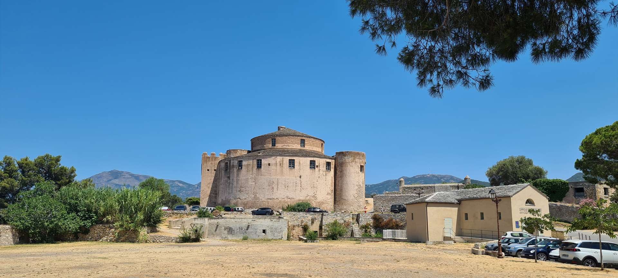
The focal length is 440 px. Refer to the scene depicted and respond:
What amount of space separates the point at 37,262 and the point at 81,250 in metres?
6.71

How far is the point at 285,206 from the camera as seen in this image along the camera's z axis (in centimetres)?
5497

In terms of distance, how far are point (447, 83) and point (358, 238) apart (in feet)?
91.4

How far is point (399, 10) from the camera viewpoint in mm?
13336

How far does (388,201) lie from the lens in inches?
2322

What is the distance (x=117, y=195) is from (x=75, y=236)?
386 cm

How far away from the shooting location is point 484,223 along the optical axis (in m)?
34.3

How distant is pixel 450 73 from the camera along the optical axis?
1401 centimetres

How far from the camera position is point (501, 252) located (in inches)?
894

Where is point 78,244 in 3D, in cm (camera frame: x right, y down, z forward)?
(-1470, 673, 2786)

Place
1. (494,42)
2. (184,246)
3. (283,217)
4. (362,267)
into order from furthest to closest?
(283,217)
(184,246)
(362,267)
(494,42)

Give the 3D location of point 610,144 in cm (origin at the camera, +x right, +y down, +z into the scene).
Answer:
(2781, 52, 4038)

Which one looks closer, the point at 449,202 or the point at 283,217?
the point at 449,202

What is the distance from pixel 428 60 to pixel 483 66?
65.8 inches

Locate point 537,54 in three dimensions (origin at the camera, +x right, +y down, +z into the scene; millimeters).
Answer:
(6446, -2381, 12336)

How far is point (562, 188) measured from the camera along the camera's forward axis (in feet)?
174

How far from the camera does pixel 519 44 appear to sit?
1245 centimetres

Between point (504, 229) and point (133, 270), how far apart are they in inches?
1060

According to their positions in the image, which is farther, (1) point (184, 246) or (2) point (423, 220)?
(2) point (423, 220)

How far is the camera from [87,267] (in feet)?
53.8

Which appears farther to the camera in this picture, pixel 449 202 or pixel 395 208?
pixel 395 208

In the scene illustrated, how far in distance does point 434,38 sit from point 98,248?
21901 millimetres

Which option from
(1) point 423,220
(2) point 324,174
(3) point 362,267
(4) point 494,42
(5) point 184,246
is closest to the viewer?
(4) point 494,42
